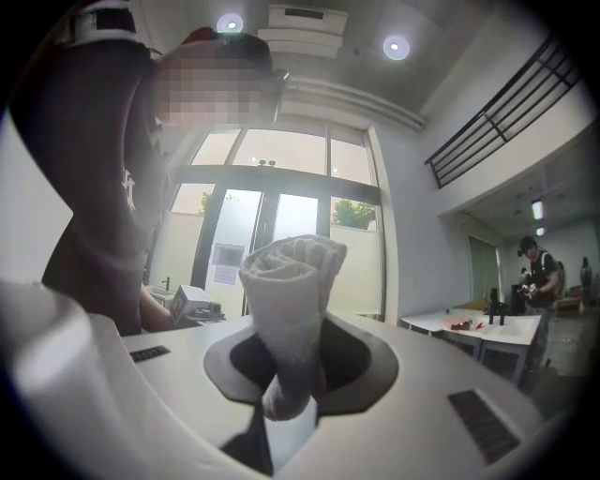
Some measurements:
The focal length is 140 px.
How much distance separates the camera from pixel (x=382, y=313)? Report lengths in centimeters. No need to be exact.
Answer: 164 centimetres
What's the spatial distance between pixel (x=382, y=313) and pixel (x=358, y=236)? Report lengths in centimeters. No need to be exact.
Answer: 111 centimetres
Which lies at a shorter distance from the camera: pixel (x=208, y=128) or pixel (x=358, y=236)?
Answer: Pixel (x=358, y=236)
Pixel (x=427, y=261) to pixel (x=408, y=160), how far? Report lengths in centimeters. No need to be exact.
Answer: 172 centimetres
